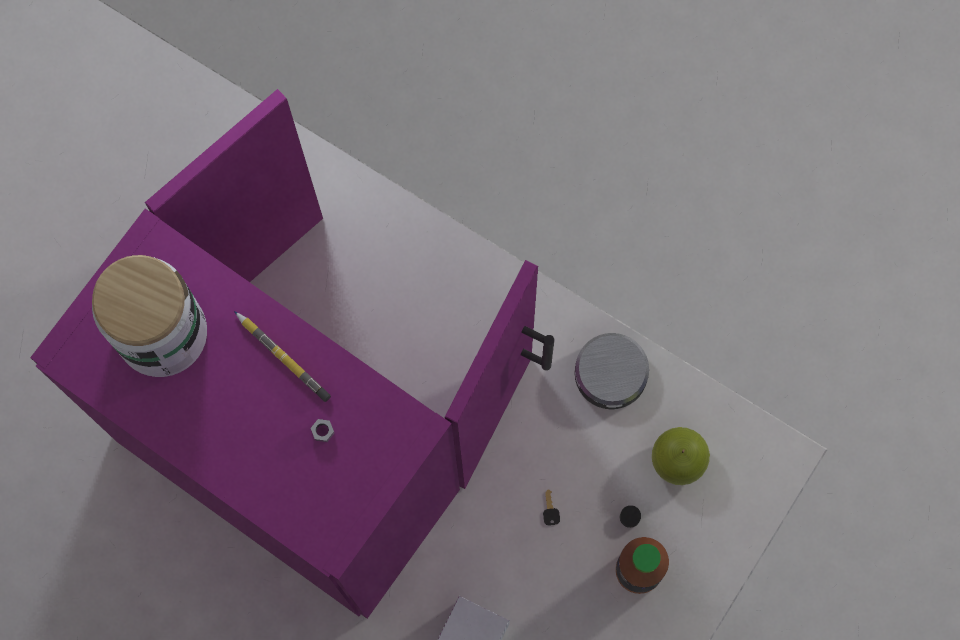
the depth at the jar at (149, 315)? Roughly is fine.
The jar at (149, 315) sits about 1.9 m away.
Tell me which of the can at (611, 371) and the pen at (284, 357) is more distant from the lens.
Farther: the can
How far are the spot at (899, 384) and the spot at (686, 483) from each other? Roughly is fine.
The distance is about 1.1 m.
